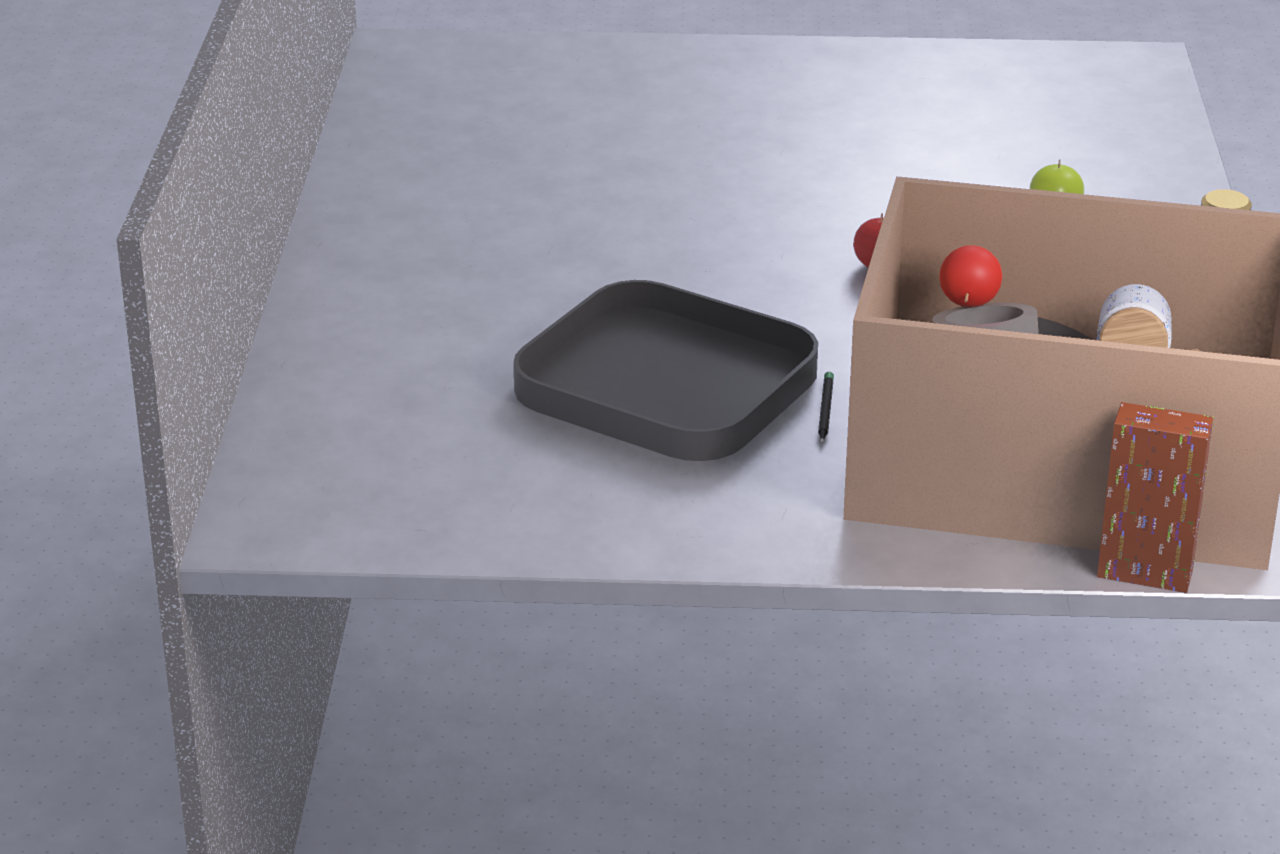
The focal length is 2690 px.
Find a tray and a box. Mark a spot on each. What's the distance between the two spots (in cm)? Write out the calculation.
Tray: at (666, 369), depth: about 281.0 cm
Box: at (1154, 496), depth: about 243.1 cm
Difference in the image plane: about 45.5 cm
Depth difference = 281.0 - 243.1 = 37.9 cm
Distance = sqrt(difference in the image plane^2 + depth difference^2) = sqrt(45.5^2 + 37.9^2) = 59.2 cm
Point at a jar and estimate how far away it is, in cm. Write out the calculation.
Location: (1135, 317)
Edge pixels: (1101, 310), (1170, 318)
Span in the image = sqrt((1170 - 1101)^2 + (318 - 310)^2) = 69 px
Real span: about 6.4 cm
Distance from the camera = focal length * real span / span in the image = 2690 * 6.4 / 69 = 249.5 cm
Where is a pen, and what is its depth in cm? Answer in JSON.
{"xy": [826, 405], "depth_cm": 273.5}
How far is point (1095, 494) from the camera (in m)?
2.502
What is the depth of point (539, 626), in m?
3.601
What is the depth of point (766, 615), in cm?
362.3
